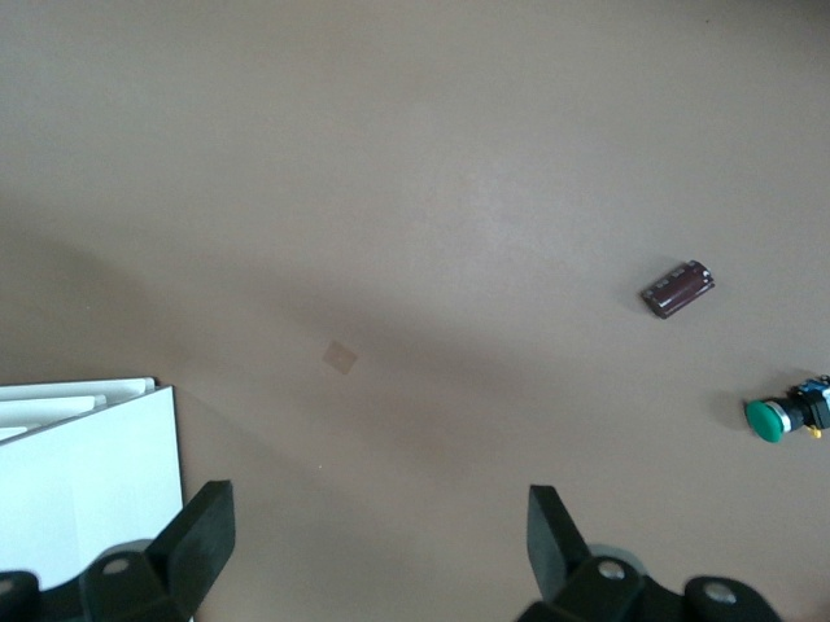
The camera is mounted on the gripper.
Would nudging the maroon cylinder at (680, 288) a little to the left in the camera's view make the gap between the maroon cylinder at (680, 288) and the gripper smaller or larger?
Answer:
smaller
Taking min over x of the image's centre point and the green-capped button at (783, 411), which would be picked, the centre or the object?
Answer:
the centre
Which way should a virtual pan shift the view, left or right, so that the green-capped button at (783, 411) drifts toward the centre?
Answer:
right
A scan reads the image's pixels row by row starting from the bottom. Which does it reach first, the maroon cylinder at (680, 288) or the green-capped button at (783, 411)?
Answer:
the green-capped button
